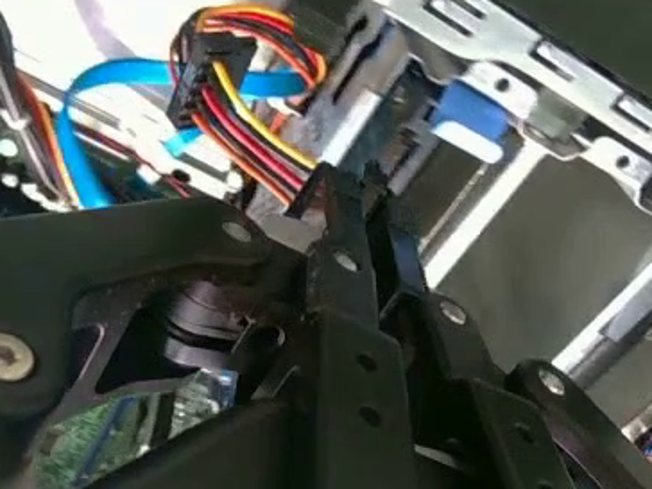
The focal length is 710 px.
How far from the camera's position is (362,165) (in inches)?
6.86

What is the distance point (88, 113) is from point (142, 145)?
37 mm

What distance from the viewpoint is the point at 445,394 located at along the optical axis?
106 mm

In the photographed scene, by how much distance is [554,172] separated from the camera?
268 mm

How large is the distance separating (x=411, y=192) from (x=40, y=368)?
0.392 ft

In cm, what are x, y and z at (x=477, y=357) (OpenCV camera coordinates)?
(2.5, 1.9, 11.8)

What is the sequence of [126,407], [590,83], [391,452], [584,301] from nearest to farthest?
[391,452] < [590,83] < [584,301] < [126,407]

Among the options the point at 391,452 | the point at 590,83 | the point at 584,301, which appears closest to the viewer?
the point at 391,452

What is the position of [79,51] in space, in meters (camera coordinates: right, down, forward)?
(-0.106, -0.083, 0.304)

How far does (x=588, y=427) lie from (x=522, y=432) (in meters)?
0.022

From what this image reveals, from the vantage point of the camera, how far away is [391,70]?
0.554 feet

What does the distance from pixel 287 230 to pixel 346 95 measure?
67 millimetres

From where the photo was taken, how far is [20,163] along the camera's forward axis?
0.308 m

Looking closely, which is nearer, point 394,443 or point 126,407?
point 394,443

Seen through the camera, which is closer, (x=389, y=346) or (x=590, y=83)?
(x=389, y=346)

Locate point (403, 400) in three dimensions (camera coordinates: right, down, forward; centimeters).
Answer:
(0.9, 1.9, 8.7)

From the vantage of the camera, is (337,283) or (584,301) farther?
(584,301)

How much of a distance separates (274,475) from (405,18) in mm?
94

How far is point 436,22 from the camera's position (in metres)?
0.138

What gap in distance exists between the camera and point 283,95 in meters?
0.217

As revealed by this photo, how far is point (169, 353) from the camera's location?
106 millimetres

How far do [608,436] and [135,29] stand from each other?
0.845ft

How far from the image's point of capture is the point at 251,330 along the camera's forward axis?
0.109m
